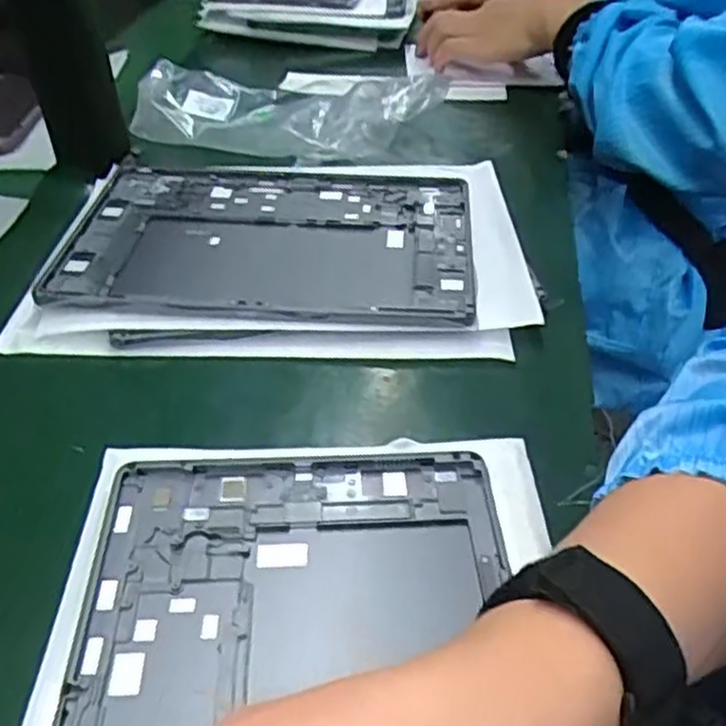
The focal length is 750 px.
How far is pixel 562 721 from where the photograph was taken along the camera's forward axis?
184 mm

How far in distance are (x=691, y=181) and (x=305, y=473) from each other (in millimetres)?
374

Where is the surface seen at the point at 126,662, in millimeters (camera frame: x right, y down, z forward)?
(-87, 111, 275)

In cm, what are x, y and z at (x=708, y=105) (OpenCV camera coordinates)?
(23.1, -17.2, 50.0)

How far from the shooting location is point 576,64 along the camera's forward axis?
625mm

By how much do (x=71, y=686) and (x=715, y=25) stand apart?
52.9 centimetres

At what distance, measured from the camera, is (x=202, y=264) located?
0.472 metres

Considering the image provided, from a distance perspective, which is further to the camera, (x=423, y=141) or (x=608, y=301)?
(x=608, y=301)

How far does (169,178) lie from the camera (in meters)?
0.548

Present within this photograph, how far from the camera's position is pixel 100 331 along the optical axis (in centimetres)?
42.0

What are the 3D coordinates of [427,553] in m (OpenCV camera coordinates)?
(0.027, 0.080, 0.315)

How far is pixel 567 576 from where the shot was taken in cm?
21.1

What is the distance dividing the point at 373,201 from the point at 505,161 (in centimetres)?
13.7

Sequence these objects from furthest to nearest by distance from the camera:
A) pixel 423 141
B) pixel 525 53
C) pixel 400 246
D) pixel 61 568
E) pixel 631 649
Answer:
pixel 525 53 > pixel 423 141 > pixel 400 246 > pixel 61 568 > pixel 631 649

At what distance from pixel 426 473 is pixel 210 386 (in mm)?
130

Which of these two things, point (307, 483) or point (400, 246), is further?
point (400, 246)

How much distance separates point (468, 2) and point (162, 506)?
75.0 cm

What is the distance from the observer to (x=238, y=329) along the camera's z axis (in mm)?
420

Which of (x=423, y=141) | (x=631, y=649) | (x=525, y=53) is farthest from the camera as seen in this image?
(x=525, y=53)

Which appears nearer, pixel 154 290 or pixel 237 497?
pixel 237 497

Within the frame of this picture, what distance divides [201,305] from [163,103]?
0.274 m

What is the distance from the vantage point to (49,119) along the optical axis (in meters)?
0.557

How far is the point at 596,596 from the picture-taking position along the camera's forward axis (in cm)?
20.7
